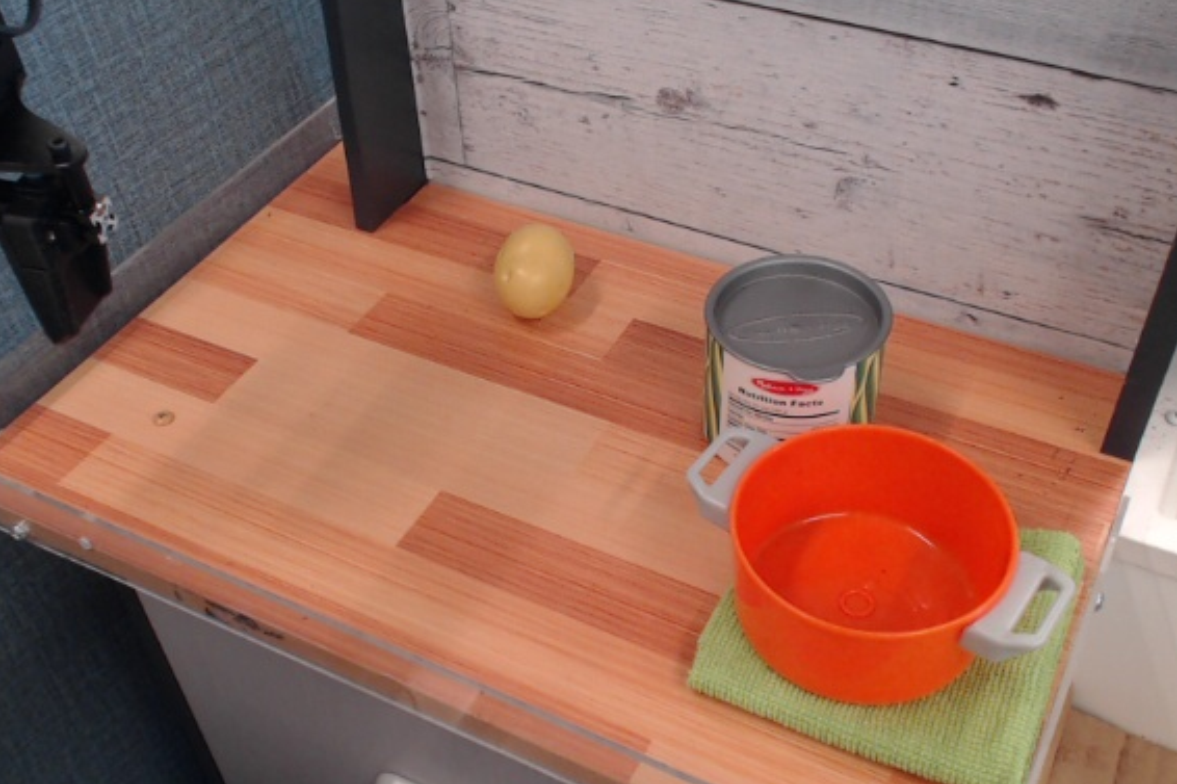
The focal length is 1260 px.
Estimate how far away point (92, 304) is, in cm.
39.3
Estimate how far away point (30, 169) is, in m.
0.338
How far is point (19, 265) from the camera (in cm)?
35.8
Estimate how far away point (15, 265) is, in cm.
35.9
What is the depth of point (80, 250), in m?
0.382
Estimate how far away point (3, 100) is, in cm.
35.6
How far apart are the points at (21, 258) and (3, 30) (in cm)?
6.4
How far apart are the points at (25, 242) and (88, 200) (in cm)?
2.0
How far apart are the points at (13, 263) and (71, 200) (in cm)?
2.7
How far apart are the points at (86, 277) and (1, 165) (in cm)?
5.4
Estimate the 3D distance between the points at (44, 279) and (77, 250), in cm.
2.3
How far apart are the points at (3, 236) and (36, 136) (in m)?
0.029
